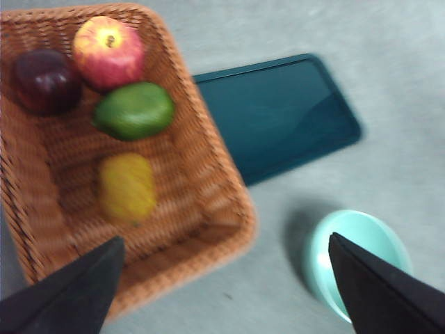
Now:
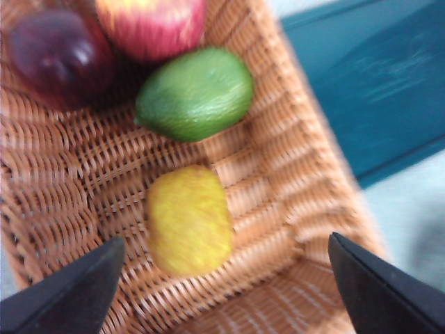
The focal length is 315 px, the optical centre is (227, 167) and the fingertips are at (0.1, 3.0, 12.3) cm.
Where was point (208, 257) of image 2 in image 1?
[139, 205]
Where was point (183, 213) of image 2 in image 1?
[123, 177]
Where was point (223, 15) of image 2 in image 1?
[156, 66]
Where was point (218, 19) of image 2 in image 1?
[153, 69]
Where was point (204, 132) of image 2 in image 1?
[141, 133]
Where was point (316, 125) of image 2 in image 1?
[212, 131]
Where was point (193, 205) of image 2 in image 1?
[131, 173]
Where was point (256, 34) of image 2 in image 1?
[176, 76]
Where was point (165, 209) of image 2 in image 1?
[111, 175]
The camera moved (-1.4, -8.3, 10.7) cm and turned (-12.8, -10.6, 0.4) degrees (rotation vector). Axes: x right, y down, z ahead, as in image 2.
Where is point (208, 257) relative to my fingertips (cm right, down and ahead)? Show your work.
Match in image 1: (139, 205)
Lens distortion: small
With the camera's turn undone = (139, 205) rotated by (12.8, 10.6, -0.4) degrees = (200, 134)
Shift in y = 134 - 257 = -123 px
Pixels from centre = 134 - 167 = -33 px
Depth = (focal length · move down - pixels from centre · move ahead) / shift = (315 · (-8.3) - (-33) · 10.7) / (-123) = (-2614.5 - (-353.1)) / (-123) = -2261.4 / (-123) = 18.4 cm
Right of the camera = (x - centre x) · depth / focal length = (208 - 227) · 18.4 / 315 = -1.1 cm
Down from the camera = (y - centre y) · depth / focal length = (257 - 167) · 18.4 / 315 = 5.3 cm
From the fingertips = (right, down, depth) - fingertips = (-1.1, 5.3, 18.4) - (0.1, 3.0, 12.3) = (-1.2, 2.3, 6.1) cm
Between the fingers? no
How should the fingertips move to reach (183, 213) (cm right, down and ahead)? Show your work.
Match in image 1: (123, 177)
Lens distortion: small
With the camera's turn undone = (123, 177) rotated by (12.8, 10.6, -0.4) degrees = (183, 107)
Shift in y = 107 - 213 = -106 px
Pixels from centre = 107 - 167 = -60 px
Depth = (focal length · move down - pixels from centre · move ahead) / shift = (315 · (-8.3) - (-60) · 10.7) / (-106) = (-2614.5 - (-642)) / (-106) = -1972.5 / (-106) = 18.6 cm
Right of the camera = (x - centre x) · depth / focal length = (183 - 227) · 18.6 / 315 = -2.6 cm
Down from the camera = (y - centre y) · depth / focal length = (213 - 167) · 18.6 / 315 = 2.7 cm
From the fingertips = (right, down, depth) - fingertips = (-2.6, 2.7, 18.6) - (0.1, 3.0, 12.3) = (-2.7, -0.3, 6.3) cm
Between the fingers? no
